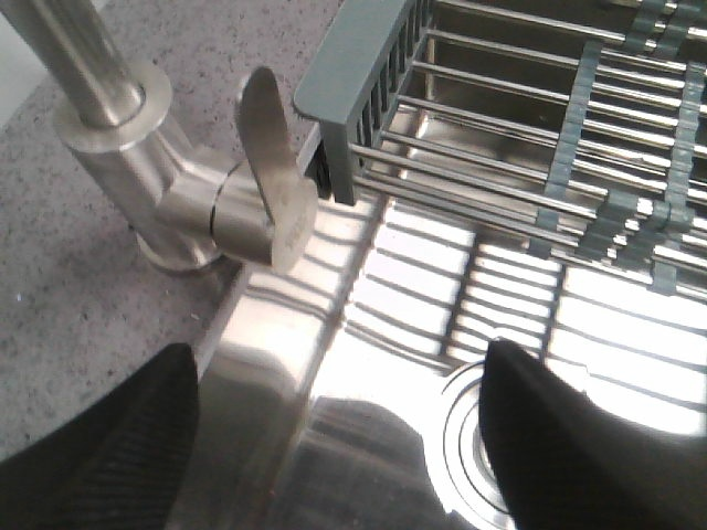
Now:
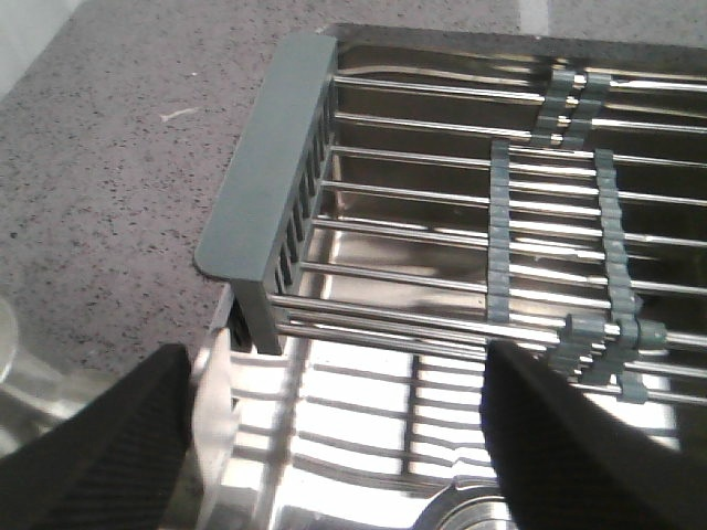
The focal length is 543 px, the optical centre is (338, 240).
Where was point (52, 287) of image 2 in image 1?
[182, 105]
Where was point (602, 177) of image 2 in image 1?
[689, 89]
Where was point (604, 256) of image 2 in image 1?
[670, 164]
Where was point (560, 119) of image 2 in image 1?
[657, 24]
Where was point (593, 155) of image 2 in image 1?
[685, 67]
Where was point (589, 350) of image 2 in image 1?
[622, 229]
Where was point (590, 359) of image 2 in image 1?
[624, 241]
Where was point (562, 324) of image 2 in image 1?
[602, 200]
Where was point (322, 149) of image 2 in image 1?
[417, 28]
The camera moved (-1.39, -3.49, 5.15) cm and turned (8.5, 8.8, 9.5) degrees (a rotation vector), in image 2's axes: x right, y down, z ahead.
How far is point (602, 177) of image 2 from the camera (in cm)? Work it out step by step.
Same point in image 1: (689, 89)
Lens distortion: small
Corrected for the turn = (689, 89) rotated by (-8.5, -8.8, -9.5) degrees = (552, 138)
Shift in x = 552 − 602 = -50 px
Pixels from centre = 552 − 338 = 214 px
Depth = (focal length × move right − pixels from centre × move ahead) / shift = (543 × (-1.39) − 214 × 5.15) / (-50) = (-754.77 − 1102.1) / (-50) = -1856.87 / (-50) = 37.1 cm
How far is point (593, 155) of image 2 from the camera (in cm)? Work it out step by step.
Same point in image 1: (685, 67)
Lens distortion: small
Corrected for the turn = (685, 67) rotated by (-8.5, -8.8, -9.5) degrees = (544, 120)
Shift in x = 544 − 593 = -49 px
Pixels from centre = 544 − 338 = 206 px
Depth = (focal length × move right − pixels from centre × move ahead) / shift = (543 × (-1.39) − 206 × 5.15) / (-49) = (-754.77 − 1060.9) / (-49) = -1815.67 / (-49) = 37.1 cm
